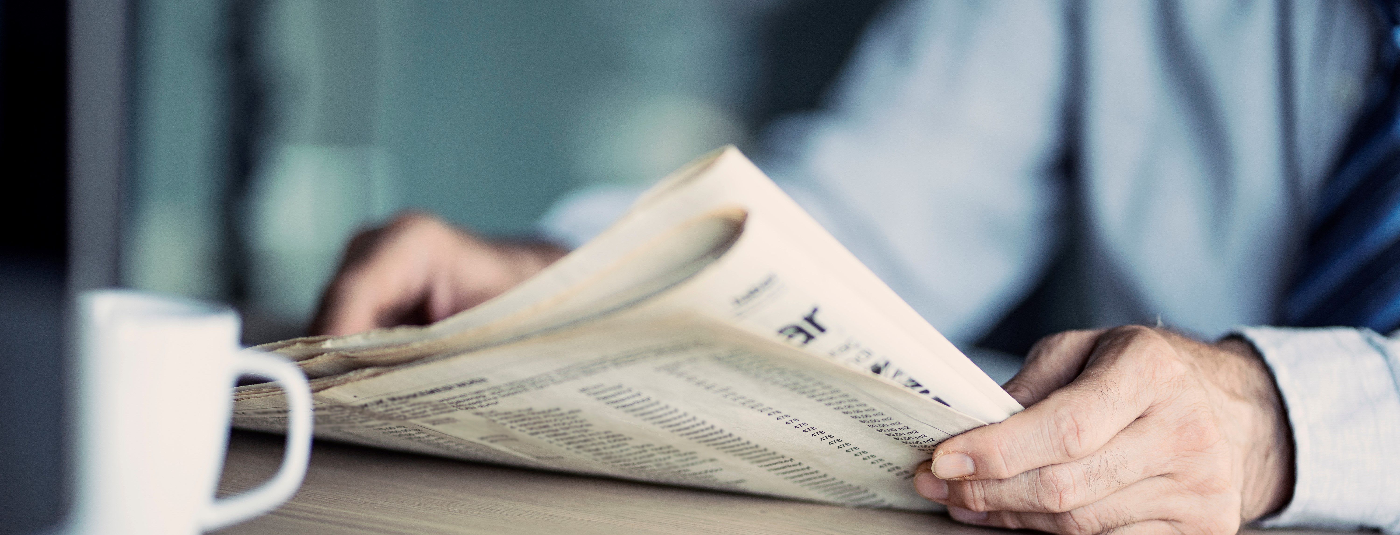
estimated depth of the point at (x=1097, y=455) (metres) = 0.496
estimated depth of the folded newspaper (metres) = 0.437
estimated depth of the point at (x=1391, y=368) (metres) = 0.622
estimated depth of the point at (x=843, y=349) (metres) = 0.424
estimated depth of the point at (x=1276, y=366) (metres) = 0.600
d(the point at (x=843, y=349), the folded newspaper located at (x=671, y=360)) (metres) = 0.075
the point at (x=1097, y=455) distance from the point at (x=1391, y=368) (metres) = 0.268
